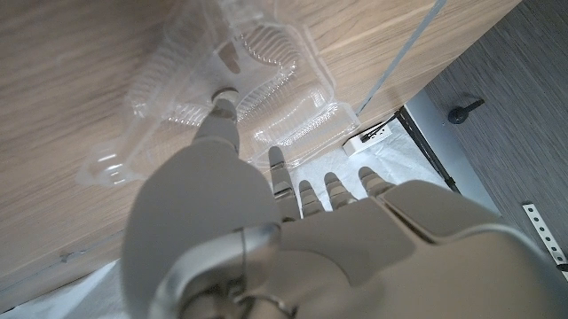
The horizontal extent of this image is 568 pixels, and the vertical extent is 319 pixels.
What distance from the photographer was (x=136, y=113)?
0.462 feet

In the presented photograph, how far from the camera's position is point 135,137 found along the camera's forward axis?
0.533 feet

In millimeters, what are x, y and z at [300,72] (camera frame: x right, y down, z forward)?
(14, -83, 183)

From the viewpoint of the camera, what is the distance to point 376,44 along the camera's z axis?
199 mm

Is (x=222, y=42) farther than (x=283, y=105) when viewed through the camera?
No

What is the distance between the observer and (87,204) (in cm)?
22.3

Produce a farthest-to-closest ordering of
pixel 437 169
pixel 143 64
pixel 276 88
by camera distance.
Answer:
1. pixel 437 169
2. pixel 276 88
3. pixel 143 64

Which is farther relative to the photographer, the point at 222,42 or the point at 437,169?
the point at 437,169

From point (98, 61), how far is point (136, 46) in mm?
20

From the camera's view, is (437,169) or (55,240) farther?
(437,169)

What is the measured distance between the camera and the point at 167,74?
4.93 inches

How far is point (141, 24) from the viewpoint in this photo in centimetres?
9.5

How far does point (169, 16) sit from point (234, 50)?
1.61 inches

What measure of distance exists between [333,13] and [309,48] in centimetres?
2.7

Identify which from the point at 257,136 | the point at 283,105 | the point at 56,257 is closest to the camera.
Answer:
the point at 283,105

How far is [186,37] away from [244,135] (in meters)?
0.137

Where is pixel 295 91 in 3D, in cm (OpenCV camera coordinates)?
(1.1, -7.6, 20.8)

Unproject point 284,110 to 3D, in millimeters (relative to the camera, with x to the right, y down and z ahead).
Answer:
(-1, -65, 234)

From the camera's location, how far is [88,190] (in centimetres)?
20.0

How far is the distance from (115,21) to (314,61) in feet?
0.458

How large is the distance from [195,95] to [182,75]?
21mm

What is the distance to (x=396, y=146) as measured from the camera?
0.691m

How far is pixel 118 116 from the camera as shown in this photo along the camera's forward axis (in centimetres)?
13.6
